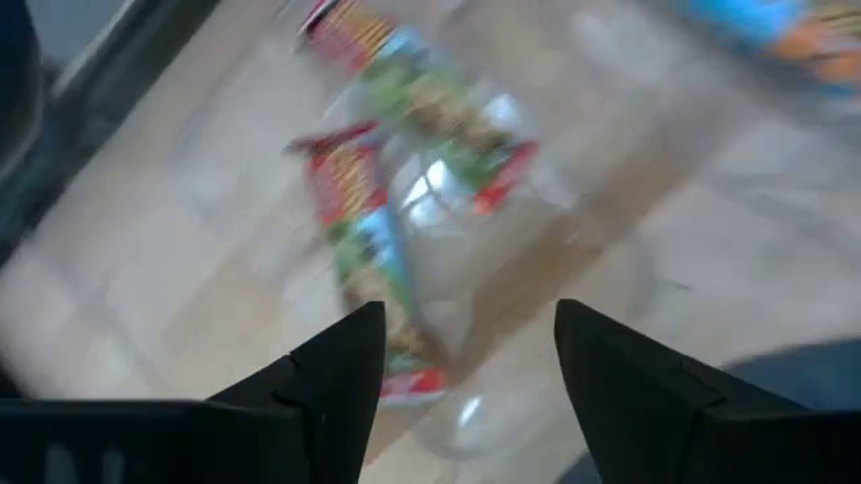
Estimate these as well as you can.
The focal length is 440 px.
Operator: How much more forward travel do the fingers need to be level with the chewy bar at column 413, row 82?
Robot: It's 4.3 inches.
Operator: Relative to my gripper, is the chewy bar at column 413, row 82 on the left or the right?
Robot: left
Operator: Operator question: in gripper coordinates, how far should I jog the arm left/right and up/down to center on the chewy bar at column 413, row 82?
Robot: Go 0.8 inches to the left and 2.3 inches up.
